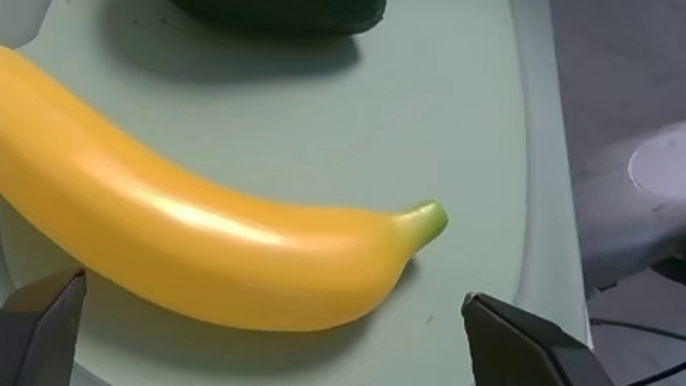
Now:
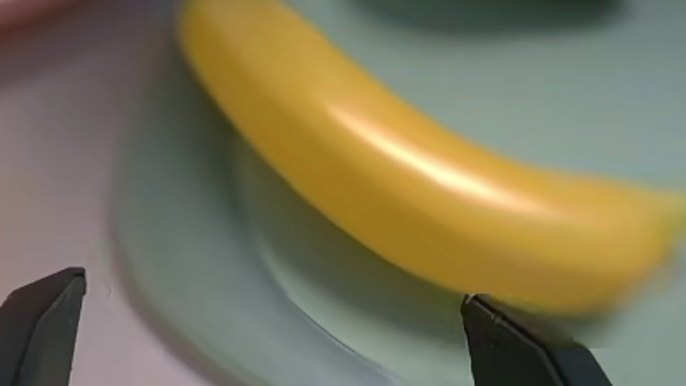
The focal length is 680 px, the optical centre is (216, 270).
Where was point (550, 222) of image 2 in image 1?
[286, 251]
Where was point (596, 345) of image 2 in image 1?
[350, 359]
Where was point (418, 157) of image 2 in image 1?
[162, 200]
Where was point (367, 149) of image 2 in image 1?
[114, 196]
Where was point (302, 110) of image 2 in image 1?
[50, 162]
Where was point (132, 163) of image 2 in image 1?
out of view
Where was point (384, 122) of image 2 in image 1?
[129, 169]
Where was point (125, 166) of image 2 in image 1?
out of view
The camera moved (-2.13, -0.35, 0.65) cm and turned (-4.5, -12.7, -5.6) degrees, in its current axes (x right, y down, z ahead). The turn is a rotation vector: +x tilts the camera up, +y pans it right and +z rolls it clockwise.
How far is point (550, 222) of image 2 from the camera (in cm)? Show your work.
In image 1: (286, 251)
Lens distortion: small
With the camera's turn undone = (286, 251) rotated by (4.5, 12.7, 5.6) degrees = (450, 210)
Disparity in x = 450 − 550 = -100 px
Pixels from centre = 450 − 216 = 234 px
Depth = (focal length × move right − pixels from centre × move ahead) / disparity = (680 × (-2.13) − 234 × 0.65) / (-100) = (-1448.4 − 152.1) / (-100) = -1600.5 / (-100) = 16.0 cm
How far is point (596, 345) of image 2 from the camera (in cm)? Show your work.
In image 1: (350, 359)
Lens distortion: small
With the camera's turn undone = (350, 359) rotated by (4.5, 12.7, 5.6) degrees = (507, 330)
Disparity in x = 507 − 596 = -89 px
Pixels from centre = 507 − 216 = 291 px
Depth = (focal length × move right − pixels from centre × move ahead) / disparity = (680 × (-2.13) − 291 × 0.65) / (-89) = (-1448.4 − 189.15) / (-89) = -1637.55 / (-89) = 18.4 cm
